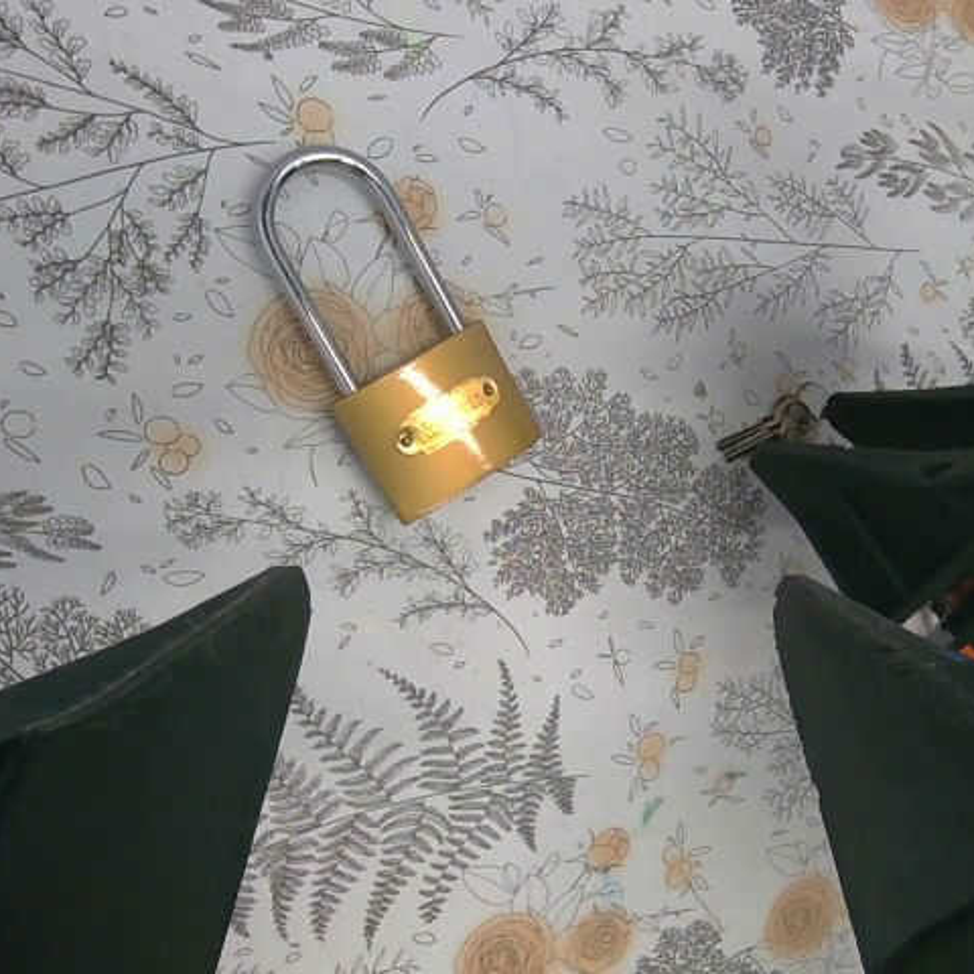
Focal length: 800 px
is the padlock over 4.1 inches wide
no
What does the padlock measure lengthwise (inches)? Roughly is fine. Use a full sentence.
The overall length of the padlock works out to 4 inches.
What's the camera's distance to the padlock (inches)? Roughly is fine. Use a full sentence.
By my estimate, the padlock is 10 inches from the camera.
